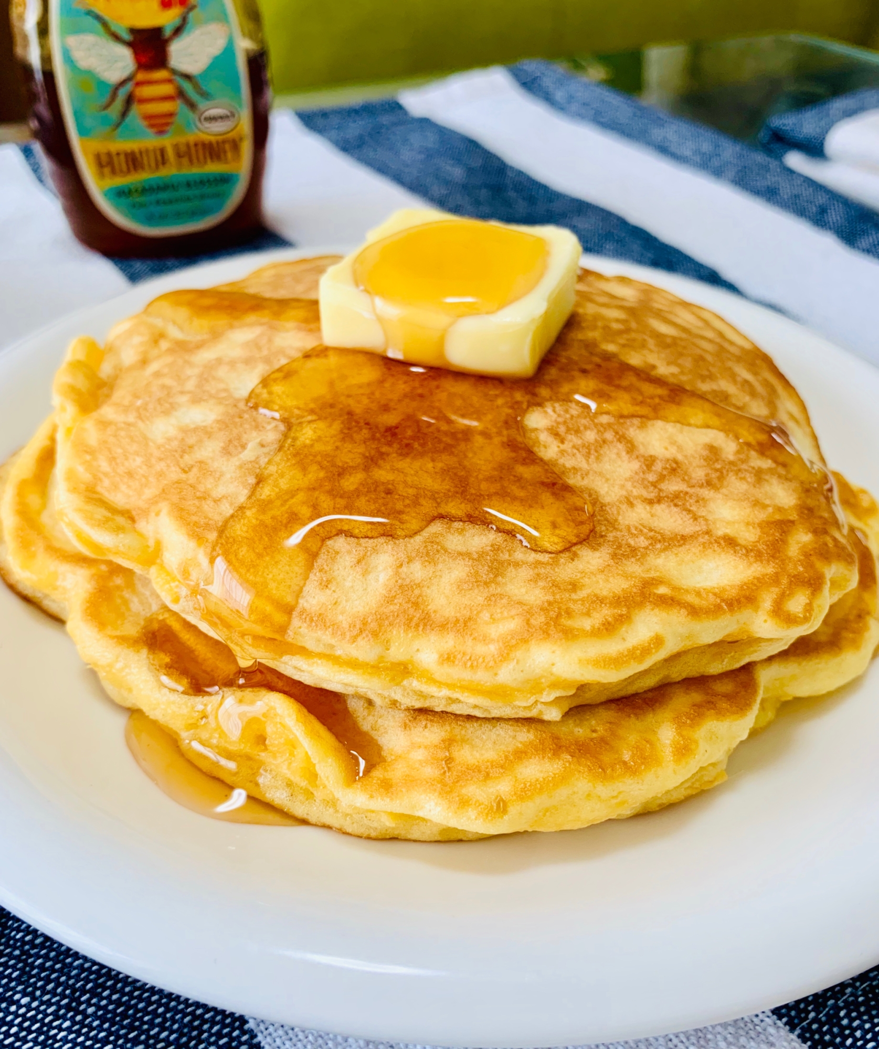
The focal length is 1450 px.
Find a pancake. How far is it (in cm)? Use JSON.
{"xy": [445, 574], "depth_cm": 24.4}
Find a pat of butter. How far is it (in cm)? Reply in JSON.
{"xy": [452, 292], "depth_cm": 27.9}
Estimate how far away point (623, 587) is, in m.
0.245
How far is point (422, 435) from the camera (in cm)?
26.3
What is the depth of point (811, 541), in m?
0.260
